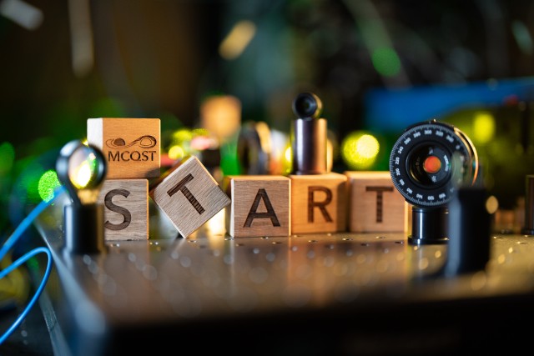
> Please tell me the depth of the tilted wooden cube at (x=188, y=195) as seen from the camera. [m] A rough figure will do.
approx. 0.61 meters
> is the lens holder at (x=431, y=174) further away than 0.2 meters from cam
yep
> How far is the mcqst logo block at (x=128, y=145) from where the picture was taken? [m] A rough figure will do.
approx. 0.62 meters
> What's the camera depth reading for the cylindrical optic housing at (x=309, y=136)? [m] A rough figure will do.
approx. 0.67 meters
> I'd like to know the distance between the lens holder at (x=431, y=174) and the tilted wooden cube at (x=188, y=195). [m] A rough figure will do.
approx. 0.16 meters
